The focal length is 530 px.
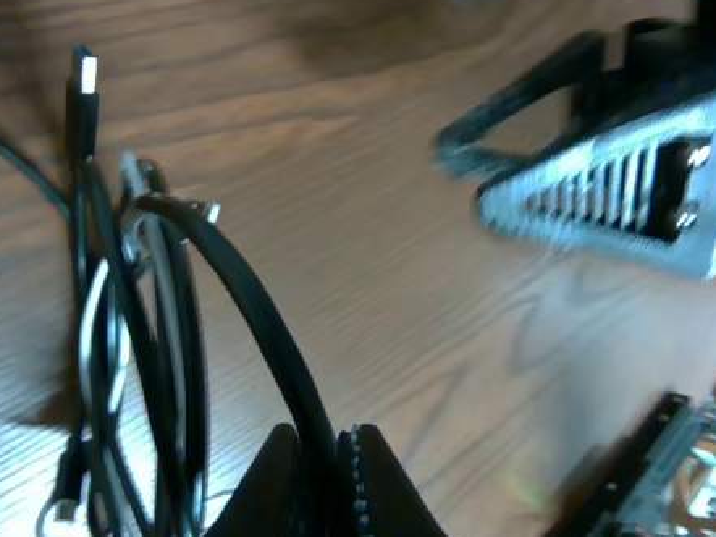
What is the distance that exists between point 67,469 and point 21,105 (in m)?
0.149

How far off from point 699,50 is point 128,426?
0.263m

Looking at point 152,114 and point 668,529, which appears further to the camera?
point 668,529

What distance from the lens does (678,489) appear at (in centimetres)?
53.8

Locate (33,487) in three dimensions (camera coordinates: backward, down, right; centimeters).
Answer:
(-20.8, 9.1, -13.4)

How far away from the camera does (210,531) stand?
0.059 meters

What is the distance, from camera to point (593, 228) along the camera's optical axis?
0.584ft

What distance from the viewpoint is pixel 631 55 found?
0.666ft

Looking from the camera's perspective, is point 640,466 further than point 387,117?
Yes

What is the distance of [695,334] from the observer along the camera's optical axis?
602 millimetres

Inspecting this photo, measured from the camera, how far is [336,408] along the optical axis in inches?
11.88

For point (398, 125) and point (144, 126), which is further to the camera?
point (398, 125)

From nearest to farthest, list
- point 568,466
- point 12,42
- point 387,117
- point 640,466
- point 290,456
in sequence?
point 290,456 < point 12,42 < point 387,117 < point 568,466 < point 640,466

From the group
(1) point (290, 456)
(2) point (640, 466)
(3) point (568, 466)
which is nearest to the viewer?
(1) point (290, 456)

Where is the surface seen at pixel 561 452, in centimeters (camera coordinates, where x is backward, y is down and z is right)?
(-45.1, 15.5, 17.1)

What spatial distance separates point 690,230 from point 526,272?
0.233 meters

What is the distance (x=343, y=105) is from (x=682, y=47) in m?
0.159

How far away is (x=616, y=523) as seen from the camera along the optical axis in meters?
0.460

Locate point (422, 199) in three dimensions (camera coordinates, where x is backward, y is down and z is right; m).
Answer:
(-0.330, -0.043, 0.040)

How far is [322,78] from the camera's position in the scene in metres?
0.279

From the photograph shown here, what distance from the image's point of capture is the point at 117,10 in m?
0.215

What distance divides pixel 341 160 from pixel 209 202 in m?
0.081

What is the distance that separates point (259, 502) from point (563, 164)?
14.0cm
